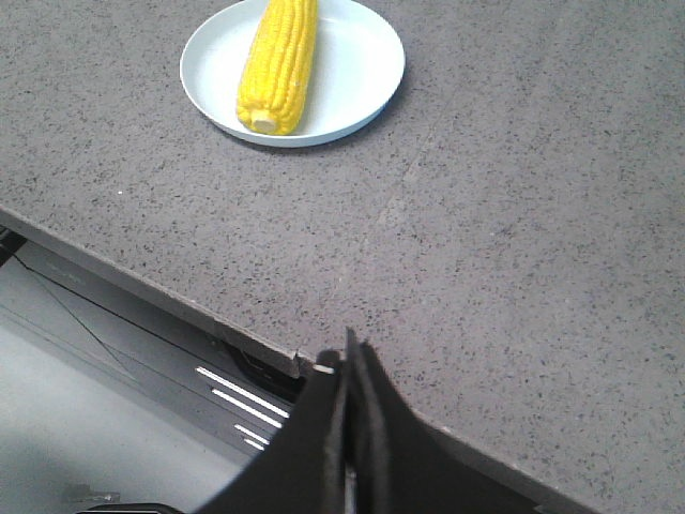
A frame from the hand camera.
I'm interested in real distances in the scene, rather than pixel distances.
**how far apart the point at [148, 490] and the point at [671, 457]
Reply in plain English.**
The distance from the point at [148, 490] to the point at [671, 457] is 1.015 m.

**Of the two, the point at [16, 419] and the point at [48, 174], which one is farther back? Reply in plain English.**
Comparing how far the point at [16, 419] and the point at [48, 174] are from the camera, the farther is the point at [16, 419].

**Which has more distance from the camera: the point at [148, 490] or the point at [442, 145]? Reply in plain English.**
Looking at the point at [442, 145] and the point at [148, 490], the one further back is the point at [148, 490].

